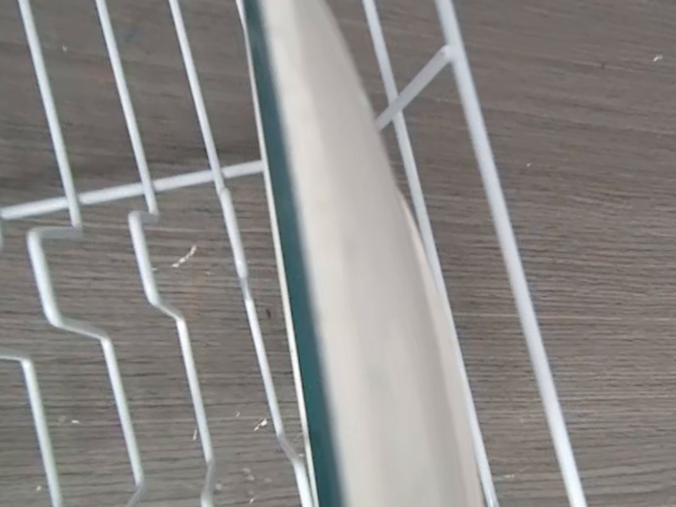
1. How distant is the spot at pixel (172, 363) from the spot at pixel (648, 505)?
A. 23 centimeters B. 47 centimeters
A.
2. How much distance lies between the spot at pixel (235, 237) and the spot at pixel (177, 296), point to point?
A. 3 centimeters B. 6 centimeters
A.
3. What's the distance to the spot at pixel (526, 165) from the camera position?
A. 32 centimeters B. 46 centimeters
A.
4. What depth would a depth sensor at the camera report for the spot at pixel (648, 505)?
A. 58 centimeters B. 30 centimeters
B.
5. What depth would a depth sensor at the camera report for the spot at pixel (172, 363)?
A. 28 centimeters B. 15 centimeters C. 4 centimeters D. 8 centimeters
A.
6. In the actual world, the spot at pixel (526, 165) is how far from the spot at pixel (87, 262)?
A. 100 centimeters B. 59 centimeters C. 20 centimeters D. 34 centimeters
C.
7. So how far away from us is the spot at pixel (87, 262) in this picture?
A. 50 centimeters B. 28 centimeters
B.
